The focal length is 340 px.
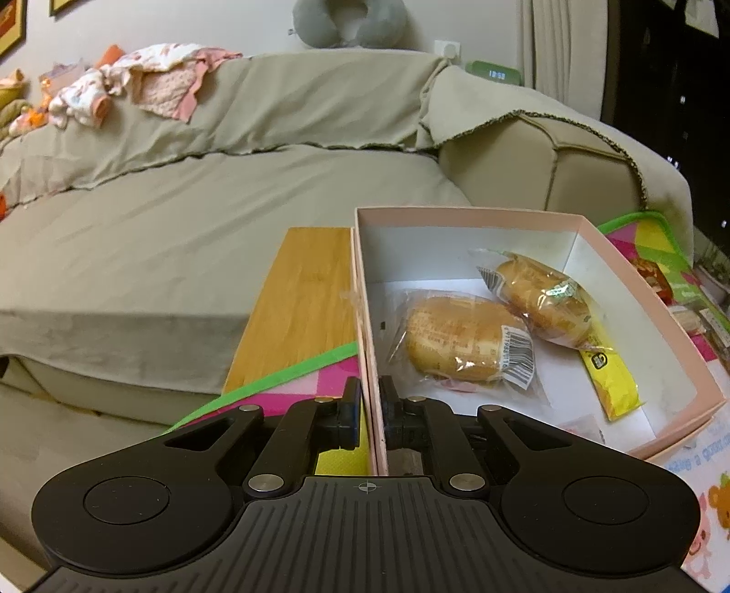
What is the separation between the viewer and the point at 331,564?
40mm

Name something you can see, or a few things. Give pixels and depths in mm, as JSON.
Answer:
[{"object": "yellow snack bar", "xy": [612, 379], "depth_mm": 175}, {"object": "beige sofa", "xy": [183, 205], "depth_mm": 548}, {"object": "pink cardboard box", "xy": [539, 215], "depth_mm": 230}]

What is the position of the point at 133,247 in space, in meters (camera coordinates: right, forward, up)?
(-0.383, 0.463, 0.088)

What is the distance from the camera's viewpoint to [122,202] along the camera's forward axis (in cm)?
58.5

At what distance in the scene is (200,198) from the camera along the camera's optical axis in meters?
0.569

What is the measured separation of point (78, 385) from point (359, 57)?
1010mm

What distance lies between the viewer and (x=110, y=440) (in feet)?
1.882

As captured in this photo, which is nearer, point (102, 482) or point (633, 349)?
point (102, 482)

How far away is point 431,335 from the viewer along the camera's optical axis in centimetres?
18.0

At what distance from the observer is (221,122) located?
30.28 inches

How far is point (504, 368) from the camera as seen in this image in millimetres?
164

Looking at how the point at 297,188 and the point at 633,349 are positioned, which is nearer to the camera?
the point at 633,349

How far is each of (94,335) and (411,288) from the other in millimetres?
496

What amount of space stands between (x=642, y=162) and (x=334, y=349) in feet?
1.328

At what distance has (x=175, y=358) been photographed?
0.435 metres

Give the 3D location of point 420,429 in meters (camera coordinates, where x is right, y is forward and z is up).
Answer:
(0.015, 0.087, -0.035)

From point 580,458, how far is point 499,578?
0.131ft

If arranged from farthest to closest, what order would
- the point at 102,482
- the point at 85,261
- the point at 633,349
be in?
the point at 85,261, the point at 633,349, the point at 102,482
